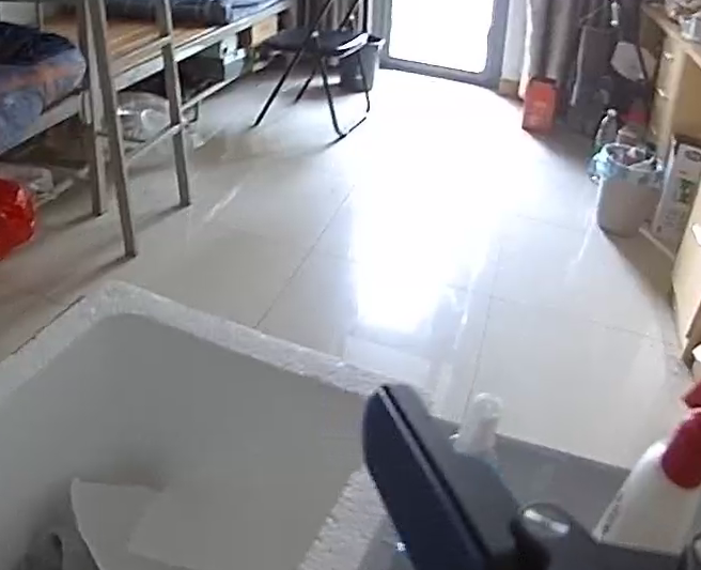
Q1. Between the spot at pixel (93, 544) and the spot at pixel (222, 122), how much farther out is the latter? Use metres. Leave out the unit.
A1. 2.514

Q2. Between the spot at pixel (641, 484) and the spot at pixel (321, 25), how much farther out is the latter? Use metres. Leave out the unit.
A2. 2.740

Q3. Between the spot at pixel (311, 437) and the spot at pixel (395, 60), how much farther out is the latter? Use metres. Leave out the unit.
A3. 3.439

